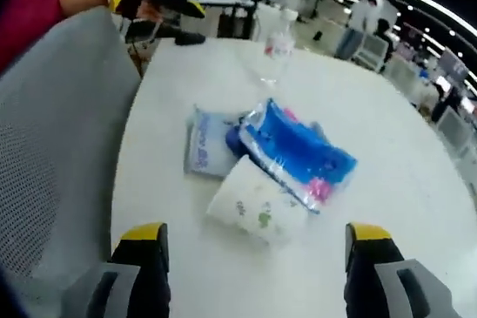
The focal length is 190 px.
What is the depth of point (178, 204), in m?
0.185
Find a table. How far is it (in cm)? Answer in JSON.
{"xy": [390, 192], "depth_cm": 26.8}
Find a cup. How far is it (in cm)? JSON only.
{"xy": [252, 201], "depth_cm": 14.7}
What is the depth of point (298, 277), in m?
0.158
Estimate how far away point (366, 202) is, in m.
0.243
